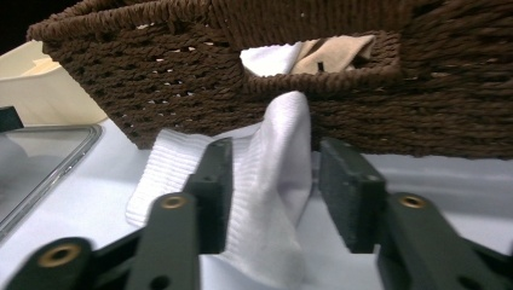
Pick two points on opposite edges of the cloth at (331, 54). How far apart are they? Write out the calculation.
True size ≈ 6.5 cm
Opposite edges: (298, 56), (371, 52)
Size in the image = √((371 − 298)² + (56 − 52)²) = 73 px
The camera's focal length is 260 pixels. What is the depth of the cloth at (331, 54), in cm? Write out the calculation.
Distance from the camera = focal length × true size / size in the image = 260 × 6.5 / 73 = 23.2 cm
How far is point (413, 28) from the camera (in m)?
0.106
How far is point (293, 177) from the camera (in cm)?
11.5
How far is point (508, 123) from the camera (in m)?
0.128
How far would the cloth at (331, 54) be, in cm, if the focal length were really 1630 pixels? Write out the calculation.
Distance from the camera = focal length × true size / size in the image = 1630 × 6.5 / 73 = 145.1 cm
